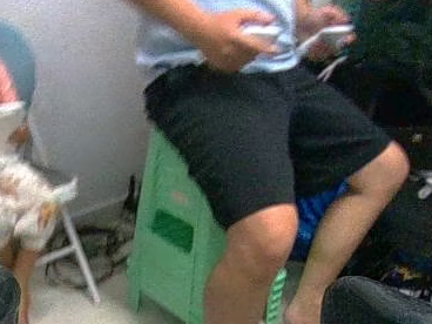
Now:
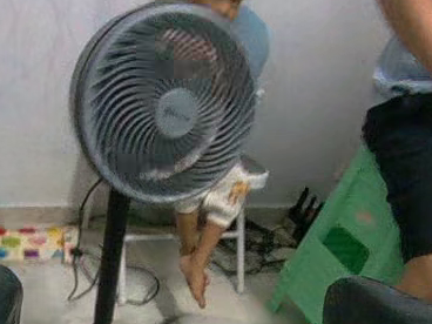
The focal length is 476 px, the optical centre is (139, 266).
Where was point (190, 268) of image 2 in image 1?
[29, 304]
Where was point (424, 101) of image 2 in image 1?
[187, 73]
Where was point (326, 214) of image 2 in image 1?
[146, 201]
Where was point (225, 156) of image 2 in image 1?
out of view
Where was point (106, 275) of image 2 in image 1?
out of view
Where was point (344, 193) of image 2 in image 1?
[153, 175]
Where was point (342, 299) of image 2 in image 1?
on the gripper
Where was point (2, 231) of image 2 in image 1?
out of view
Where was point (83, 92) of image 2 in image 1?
out of view
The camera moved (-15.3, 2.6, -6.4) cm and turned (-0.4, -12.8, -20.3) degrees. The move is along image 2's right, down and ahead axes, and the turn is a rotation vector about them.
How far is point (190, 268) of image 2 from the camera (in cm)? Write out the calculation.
Match in image 1: (29, 304)
Lens distortion: small
Without the rotation = (29, 304) rotated by (0.4, 12.8, 20.3) degrees = (130, 279)
Parallax in x = 130 − 190 = -60 px
Pixels from centre = 130 − 139 = -9 px
Depth = (focal length × move right − pixels from centre × move ahead) / parallax = (476 × (-15.3) − (-9) × (-6.4)) / (-60) = (-7282.8 − 57.6) / (-60) = -7340.4 / (-60) = 122.3 cm
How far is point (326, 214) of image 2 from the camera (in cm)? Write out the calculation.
Match in image 1: (146, 201)
Lens distortion: small
Without the rotation = (146, 201) rotated by (0.4, 12.8, 20.3) degrees = (276, 221)
Parallax in x = 276 − 326 = -50 px
Pixels from centre = 276 − 139 = 137 px
Depth = (focal length × move right − pixels from centre × move ahead) / parallax = (476 × (-15.3) − 137 × (-6.4)) / (-50) = (-7282.8 − (-876.8)) / (-50) = -6406 / (-50) = 128.1 cm
